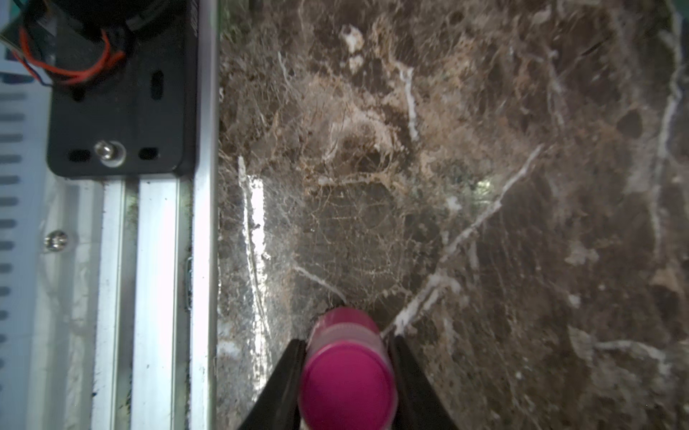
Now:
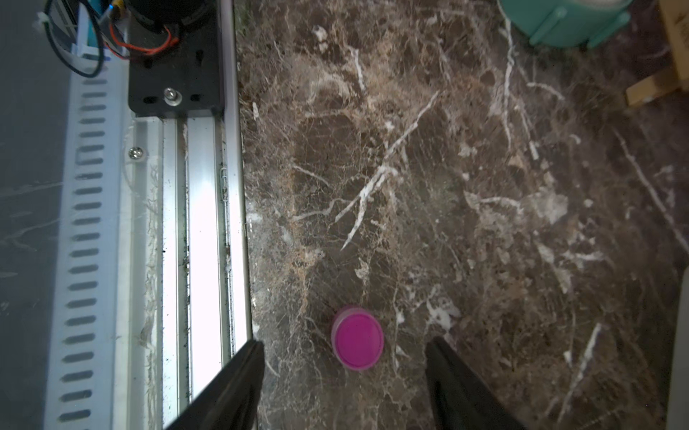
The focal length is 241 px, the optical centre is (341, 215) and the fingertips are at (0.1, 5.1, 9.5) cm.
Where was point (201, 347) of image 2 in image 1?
out of view
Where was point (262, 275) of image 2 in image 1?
out of view
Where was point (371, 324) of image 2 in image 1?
out of view
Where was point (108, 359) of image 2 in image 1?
out of view
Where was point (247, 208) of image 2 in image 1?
[218, 332]
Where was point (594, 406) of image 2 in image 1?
out of view
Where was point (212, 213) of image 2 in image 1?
[167, 337]
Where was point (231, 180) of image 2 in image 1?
[198, 285]
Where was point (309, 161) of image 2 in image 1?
[319, 259]
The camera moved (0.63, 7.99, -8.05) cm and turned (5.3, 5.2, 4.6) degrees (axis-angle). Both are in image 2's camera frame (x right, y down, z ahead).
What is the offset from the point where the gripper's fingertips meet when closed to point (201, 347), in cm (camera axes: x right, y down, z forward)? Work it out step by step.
In image 1: out of view, so can't triangulate
Estimated depth ≈ 17.4 cm
Right of the camera ≈ -10.1 cm
Down from the camera ≈ 8.9 cm
Offset = (right, down, depth) - fingertips = (-10.1, 8.9, 17.4) - (0.1, 5.1, 9.5) = (-10.2, 3.8, 7.9) cm
Between the fingers? no
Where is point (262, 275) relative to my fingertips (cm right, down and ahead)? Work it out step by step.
In image 1: out of view, so can't triangulate
Estimated depth ≈ 18.7 cm
Right of the camera ≈ -6.1 cm
Down from the camera ≈ 4.3 cm
Offset = (right, down, depth) - fingertips = (-6.1, 4.3, 18.7) - (0.1, 5.1, 9.5) = (-6.2, -0.8, 9.2) cm
Between the fingers? no
